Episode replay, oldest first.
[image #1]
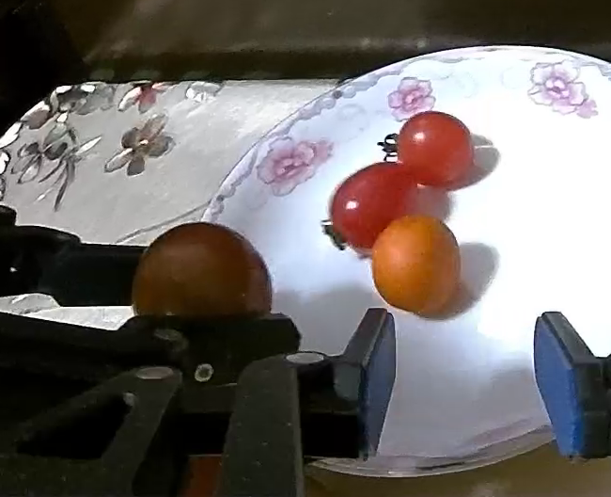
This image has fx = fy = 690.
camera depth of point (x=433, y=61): 27.9 cm.
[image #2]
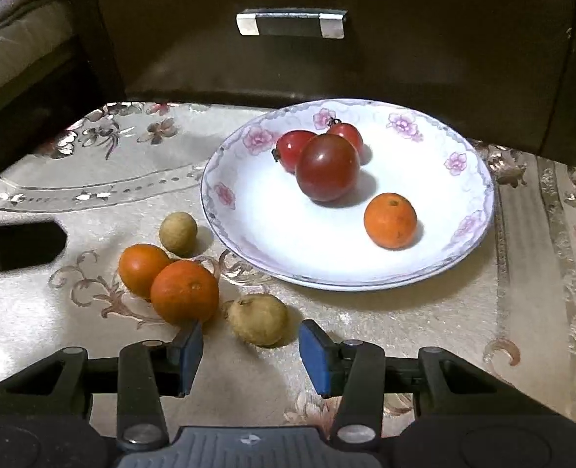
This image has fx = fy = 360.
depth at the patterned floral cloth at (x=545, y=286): 18.1 cm.
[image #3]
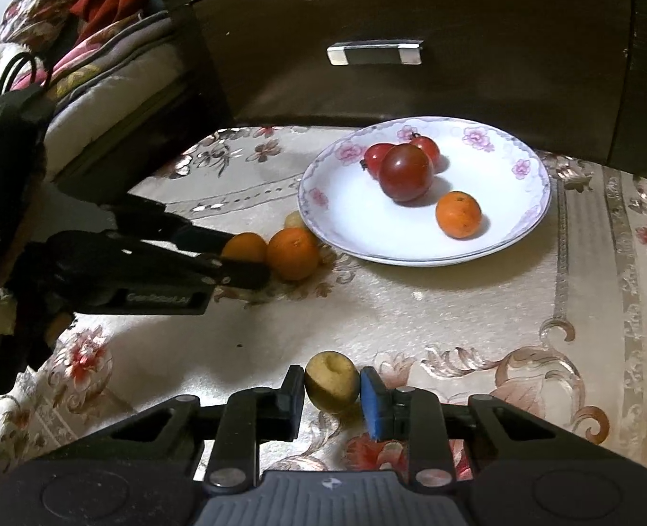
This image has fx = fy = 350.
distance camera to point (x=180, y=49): 40.4 cm.
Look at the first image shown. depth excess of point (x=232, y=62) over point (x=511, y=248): 14.7 cm.
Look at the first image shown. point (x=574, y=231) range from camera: 22.5 cm.
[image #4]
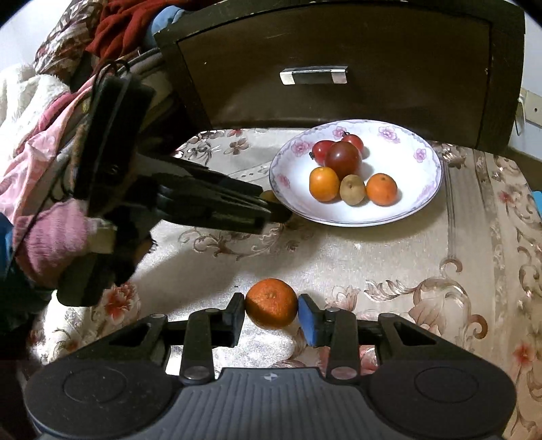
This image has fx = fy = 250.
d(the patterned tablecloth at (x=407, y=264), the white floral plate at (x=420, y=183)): 9.0 cm.
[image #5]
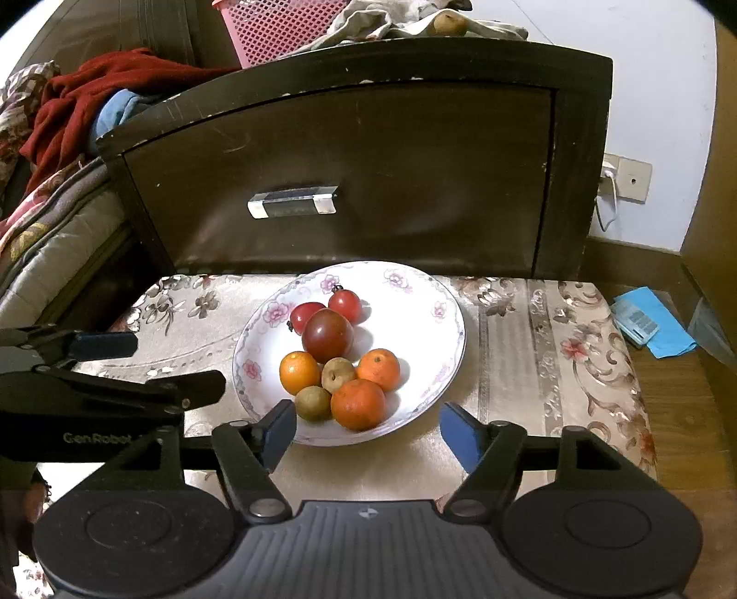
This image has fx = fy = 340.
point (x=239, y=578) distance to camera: 3.8 cm.
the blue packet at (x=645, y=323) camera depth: 55.8 cm.
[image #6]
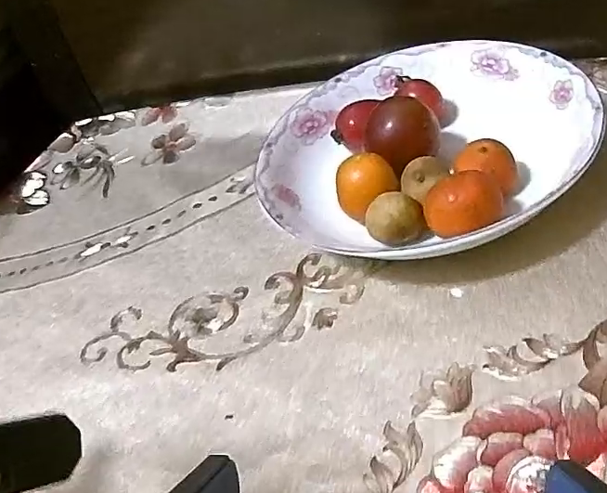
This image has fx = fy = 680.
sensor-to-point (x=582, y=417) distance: 23.5 cm.
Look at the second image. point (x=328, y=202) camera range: 23.6 cm.
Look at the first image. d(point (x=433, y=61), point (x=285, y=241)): 9.6 cm.
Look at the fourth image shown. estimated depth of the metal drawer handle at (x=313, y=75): 26.7 cm.
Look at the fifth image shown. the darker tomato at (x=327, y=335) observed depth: 25.0 cm.
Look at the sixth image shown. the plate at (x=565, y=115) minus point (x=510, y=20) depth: -6.1 cm.
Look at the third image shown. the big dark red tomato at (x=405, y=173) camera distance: 23.3 cm.
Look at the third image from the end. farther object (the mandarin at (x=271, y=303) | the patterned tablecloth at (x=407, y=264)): The patterned tablecloth.
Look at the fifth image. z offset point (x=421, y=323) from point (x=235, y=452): 20.4 cm.
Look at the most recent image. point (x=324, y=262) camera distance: 34.7 cm.
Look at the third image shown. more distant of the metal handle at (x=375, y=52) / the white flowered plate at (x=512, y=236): The metal handle.
